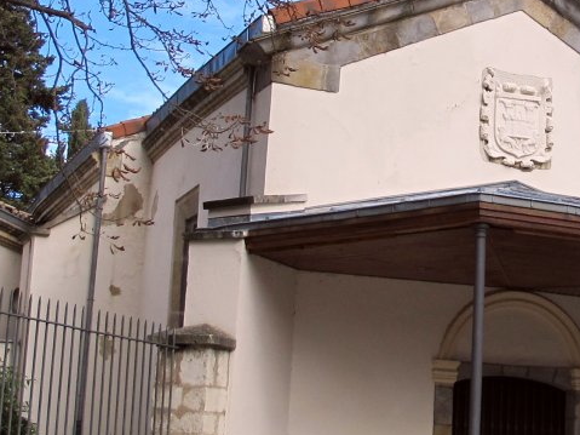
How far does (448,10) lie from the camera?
13.9 meters

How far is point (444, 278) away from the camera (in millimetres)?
13579

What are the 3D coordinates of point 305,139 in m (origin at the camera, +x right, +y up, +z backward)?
(0.16, 0.78, -13.17)

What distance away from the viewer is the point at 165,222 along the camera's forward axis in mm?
16877

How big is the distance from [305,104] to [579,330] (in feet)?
13.0

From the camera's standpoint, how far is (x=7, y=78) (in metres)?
33.1

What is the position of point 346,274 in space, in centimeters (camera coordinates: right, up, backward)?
(59, -58, -1352)

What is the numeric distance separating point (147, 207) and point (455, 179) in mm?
5780

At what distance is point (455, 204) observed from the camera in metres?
10.6

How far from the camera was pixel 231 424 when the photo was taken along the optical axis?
1212 centimetres

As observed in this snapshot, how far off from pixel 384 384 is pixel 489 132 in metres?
2.87

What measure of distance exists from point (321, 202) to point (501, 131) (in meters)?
2.25

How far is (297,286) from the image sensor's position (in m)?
13.4

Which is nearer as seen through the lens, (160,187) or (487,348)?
(487,348)

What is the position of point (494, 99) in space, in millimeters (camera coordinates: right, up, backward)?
(2191, 1256, -13899)

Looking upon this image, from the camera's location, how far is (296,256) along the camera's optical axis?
12.7 m

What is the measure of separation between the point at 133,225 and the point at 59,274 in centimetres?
235

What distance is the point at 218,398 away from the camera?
12.0 meters

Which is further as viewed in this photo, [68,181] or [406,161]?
[68,181]

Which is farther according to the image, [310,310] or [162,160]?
[162,160]

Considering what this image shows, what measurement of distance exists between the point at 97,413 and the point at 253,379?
1599mm
